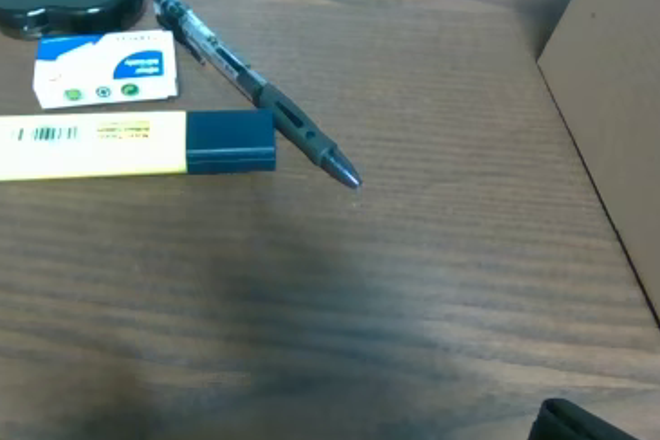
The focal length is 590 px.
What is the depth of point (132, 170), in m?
0.217
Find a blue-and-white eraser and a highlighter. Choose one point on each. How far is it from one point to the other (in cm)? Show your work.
Blue-and-white eraser: at (96, 69), depth ≈ 23.3 cm
Highlighter: at (67, 146), depth ≈ 21.5 cm
Gap across the image ≈ 3.4 cm
Depth gap = 23.3 - 21.5 = 1.8 cm
Total distance = sqrt(gap across the image^2 + depth gap^2) = sqrt(3.4^2 + 1.8^2) = 3.8 cm
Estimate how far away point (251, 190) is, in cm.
22.4
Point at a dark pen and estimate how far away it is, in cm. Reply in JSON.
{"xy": [181, 20], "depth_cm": 25.9}
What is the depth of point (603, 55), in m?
0.213
